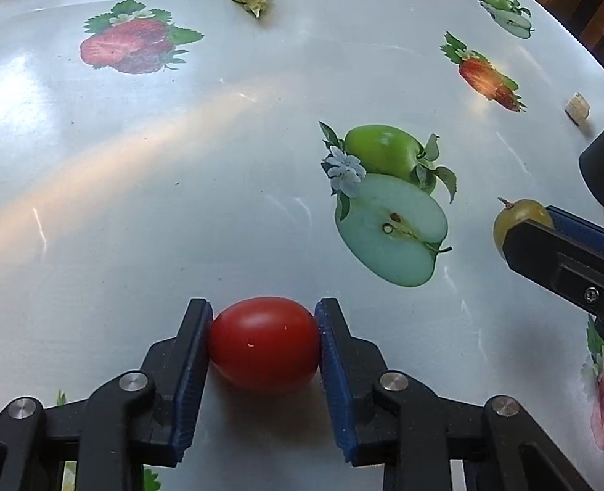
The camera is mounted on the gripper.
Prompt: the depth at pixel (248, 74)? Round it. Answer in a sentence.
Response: I'd say 19 cm.

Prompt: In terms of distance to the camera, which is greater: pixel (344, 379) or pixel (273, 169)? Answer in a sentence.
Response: Pixel (273, 169) is deeper.

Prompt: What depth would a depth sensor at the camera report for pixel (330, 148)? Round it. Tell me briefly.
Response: 18 cm or so.

